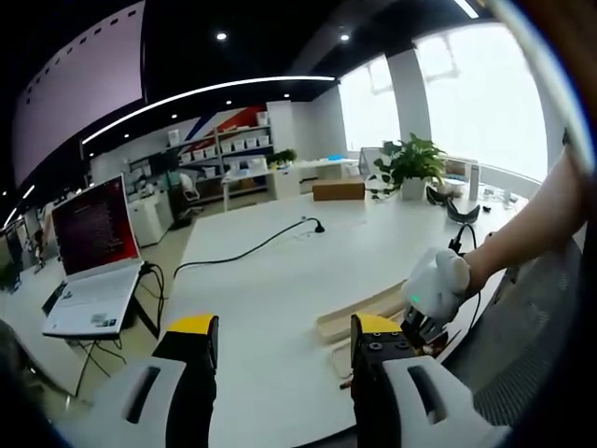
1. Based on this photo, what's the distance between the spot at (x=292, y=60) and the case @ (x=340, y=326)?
Somewhere around 4.56 m.
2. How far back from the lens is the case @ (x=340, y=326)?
0.33 m from the camera.
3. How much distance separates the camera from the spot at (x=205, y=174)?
Looks like 4.91 m.
